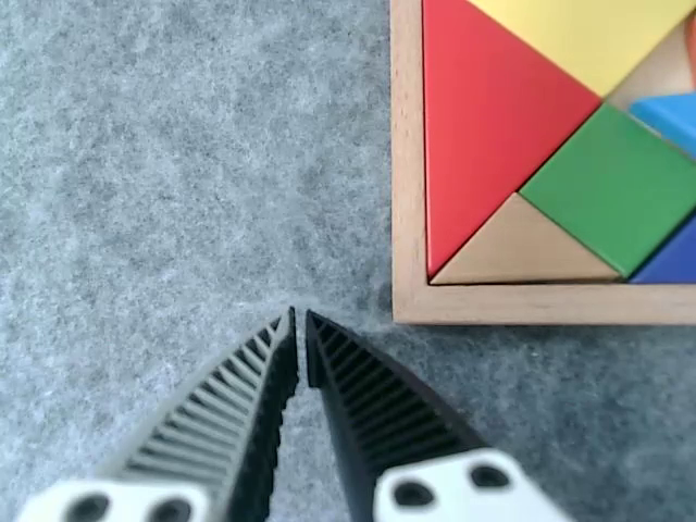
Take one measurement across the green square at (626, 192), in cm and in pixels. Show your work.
Physical size ≈ 3.5 cm
Opposite edges: (564, 144), (673, 229)
Apparent size = √((673 - 564)² + (229 - 144)²) = 138 px
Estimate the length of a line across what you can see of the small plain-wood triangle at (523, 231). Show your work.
Physical size ≈ 2.3 cm
Opposite edges: (523, 198), (525, 281)
Apparent size = √((525 - 523)² + (281 - 198)²) = 83 px
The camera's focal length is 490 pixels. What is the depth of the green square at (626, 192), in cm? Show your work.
Depth = focal length × physical size / apparent size = 490 × 3.5 / 138 = 12.4 cm
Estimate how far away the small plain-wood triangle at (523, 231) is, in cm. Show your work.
Depth = focal length × physical size / apparent size = 490 × 2.3 / 83 = 13.6 cm
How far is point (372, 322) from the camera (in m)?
0.146
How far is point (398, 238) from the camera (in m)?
0.139
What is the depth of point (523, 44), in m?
0.143
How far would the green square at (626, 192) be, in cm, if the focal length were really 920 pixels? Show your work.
Depth = focal length × physical size / apparent size = 920 × 3.5 / 138 = 23.3 cm
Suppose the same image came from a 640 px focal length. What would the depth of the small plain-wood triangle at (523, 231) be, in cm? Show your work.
Depth = focal length × physical size / apparent size = 640 × 2.3 / 83 = 17.7 cm
